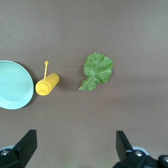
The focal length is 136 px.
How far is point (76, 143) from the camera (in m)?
0.622
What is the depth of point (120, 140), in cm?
12.7
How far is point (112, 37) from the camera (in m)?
0.510
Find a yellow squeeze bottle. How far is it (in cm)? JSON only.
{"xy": [47, 84], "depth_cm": 40.9}
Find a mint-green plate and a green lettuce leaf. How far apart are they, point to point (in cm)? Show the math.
Mint-green plate: pixel (8, 85), depth: about 54.7 cm
Green lettuce leaf: pixel (96, 70), depth: about 52.8 cm
Gap in the image plane: about 36.2 cm
Depth gap = 54.7 - 52.8 = 1.9 cm
Distance = sqrt(gap in the image plane^2 + depth gap^2) = sqrt(36.2^2 + 1.9^2) = 36.2 cm
